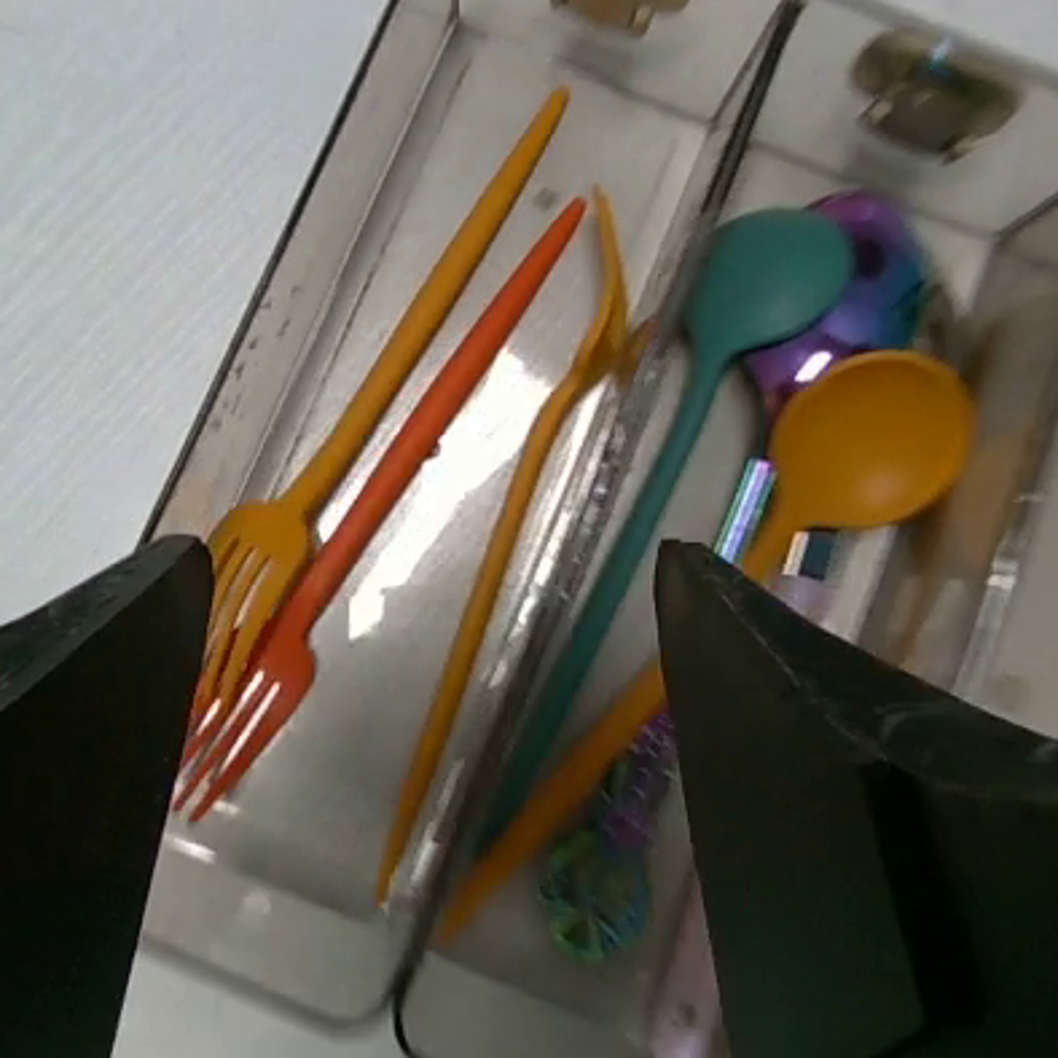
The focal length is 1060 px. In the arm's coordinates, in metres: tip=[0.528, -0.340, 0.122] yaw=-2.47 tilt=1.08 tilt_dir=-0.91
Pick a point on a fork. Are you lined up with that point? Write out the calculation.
Fork: pixel (232, 731)
Going straight down, the gripper lands at: (435, 600)
Error right in the picture ~ -0.047 m
Error up in the picture ~ -0.030 m
Picture right, in the arm's axes = (cos(yaw), sin(yaw)) = (cos(-2.47), sin(-2.47)) = (-0.783, -0.622)
Picture up, in the arm's axes = (-sin(yaw), cos(yaw)) = (0.622, -0.783)
Move = error right * picture right + error up * picture up = -0.047 * (-0.783, -0.622) + (-0.030) * (0.622, -0.783) = (0.018, 0.053) m
New position = tip + move = (0.528, -0.340) + (0.018, 0.053) = (0.546, -0.287) m
Length of the move = sqrt(0.018**2 + 0.053**2) = 0.056 m
Lined up (within 0.02 m)? 0.056 >= 0.02, so no
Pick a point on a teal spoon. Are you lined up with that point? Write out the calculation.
Teal spoon: pixel (774, 272)
Going straight down, the gripper lands at: (435, 600)
Error right in the picture ~ 0.078 m
Error up in the picture ~ 0.076 m
Picture right, in the arm's axes = (cos(yaw), sin(yaw)) = (cos(-2.47), sin(-2.47)) = (-0.783, -0.622)
Picture up, in the arm's axes = (-sin(yaw), cos(yaw)) = (0.622, -0.783)
Move = error right * picture right + error up * picture up = 0.078 * (-0.783, -0.622) + 0.076 * (0.622, -0.783) = (-0.014, -0.108) m
New position = tip + move = (0.528, -0.340) + (-0.014, -0.108) = (0.514, -0.448) m
Length of the move = sqrt((-0.014)**2 + (-0.108)**2) = 0.109 m
Lined up (within 0.02 m)? 0.109 >= 0.02, so no
